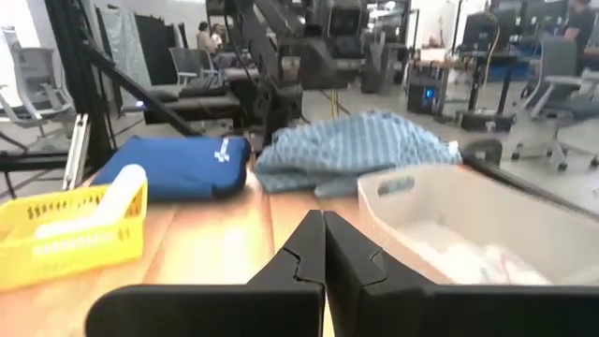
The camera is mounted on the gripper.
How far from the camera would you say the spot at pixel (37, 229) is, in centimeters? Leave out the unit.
36.5
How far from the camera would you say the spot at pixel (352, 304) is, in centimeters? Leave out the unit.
7.0
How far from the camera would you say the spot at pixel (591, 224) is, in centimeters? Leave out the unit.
24.8
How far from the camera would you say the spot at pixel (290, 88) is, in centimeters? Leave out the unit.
61.6
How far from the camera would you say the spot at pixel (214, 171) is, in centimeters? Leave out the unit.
45.3
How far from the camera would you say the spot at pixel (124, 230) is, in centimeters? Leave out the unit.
31.8
